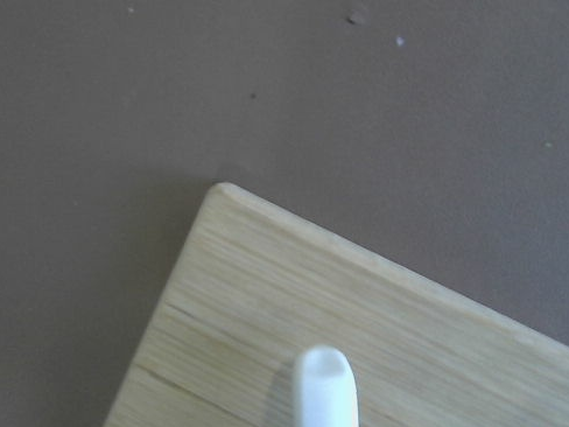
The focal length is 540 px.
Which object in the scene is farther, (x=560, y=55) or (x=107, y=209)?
(x=107, y=209)

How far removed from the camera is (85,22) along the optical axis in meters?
0.180

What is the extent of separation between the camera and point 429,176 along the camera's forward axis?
0.567 feet

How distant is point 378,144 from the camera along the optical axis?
174mm

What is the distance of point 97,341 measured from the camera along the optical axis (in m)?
0.191

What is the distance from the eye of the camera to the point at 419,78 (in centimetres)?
17.0

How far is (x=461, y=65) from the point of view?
16.9cm

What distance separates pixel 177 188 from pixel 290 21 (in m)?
0.066

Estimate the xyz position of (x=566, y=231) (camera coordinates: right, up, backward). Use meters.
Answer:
(0.088, -0.006, -0.170)

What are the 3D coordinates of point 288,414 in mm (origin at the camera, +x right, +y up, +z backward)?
(1, -62, -167)

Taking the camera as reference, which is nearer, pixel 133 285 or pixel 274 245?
pixel 274 245

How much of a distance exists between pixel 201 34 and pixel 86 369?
12.3 cm

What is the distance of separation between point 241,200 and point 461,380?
0.085 meters

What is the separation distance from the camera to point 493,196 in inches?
6.75

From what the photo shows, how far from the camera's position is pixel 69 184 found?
187 millimetres

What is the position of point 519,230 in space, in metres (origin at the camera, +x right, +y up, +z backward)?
(0.074, -0.005, -0.171)

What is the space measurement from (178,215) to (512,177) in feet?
0.357

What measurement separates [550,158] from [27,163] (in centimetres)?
17.4

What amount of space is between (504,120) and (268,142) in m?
0.074

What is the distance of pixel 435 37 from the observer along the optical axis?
0.169 meters
